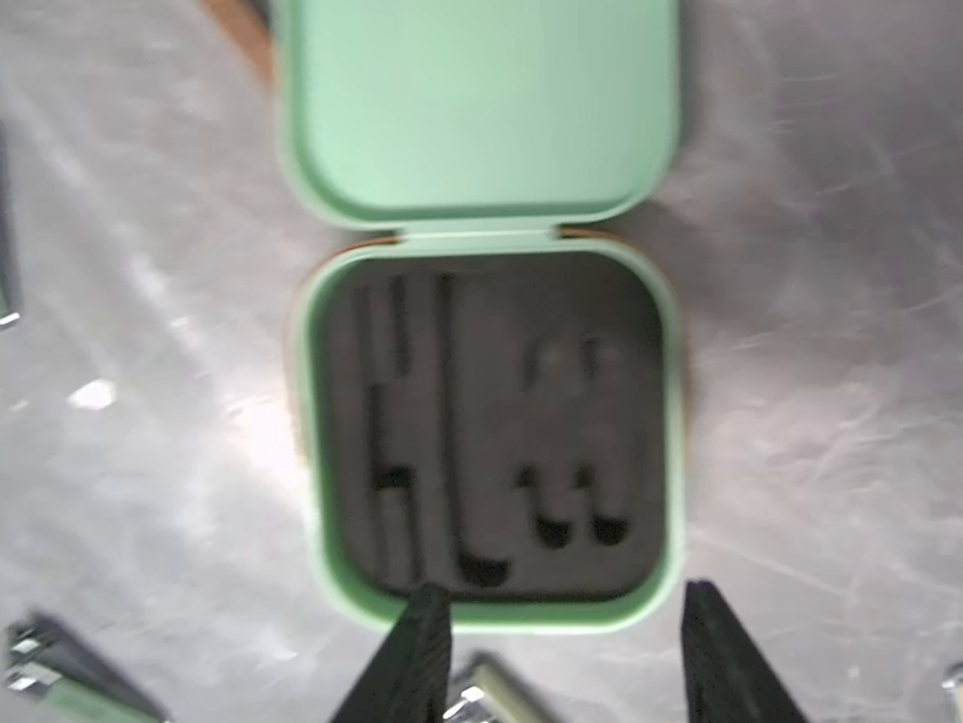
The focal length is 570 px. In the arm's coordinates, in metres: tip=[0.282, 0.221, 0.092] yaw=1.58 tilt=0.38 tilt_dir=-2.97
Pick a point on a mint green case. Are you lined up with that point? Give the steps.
Mint green case: at (486, 16)
Spot straight below the gripper: (555, 454)
Gap right in the image ≈ -0.021 m
Gap up in the image ≈ 0.118 m
Image right, in the arm's axes = (cos(yaw), sin(yaw)) = (cos(1.58), sin(1.58)) = (-0.009, 1.000)
Image up, in the arm's axes = (-sin(yaw), cos(yaw)) = (-1.000, -0.009)
Move = gap right * image right + gap up * image up = -0.021 * (-0.009, 1.000) + 0.118 * (-1.000, -0.009) = (-0.118, -0.022) m
New position = tip + move = (0.282, 0.221) + (-0.118, -0.022) = (0.164, 0.199) m
Length of the move = sqrt((-0.118)^2 + (-0.022)^2) = 0.120 m
Lined up (within 0.02 m)? 0.120 >= 0.02, so no
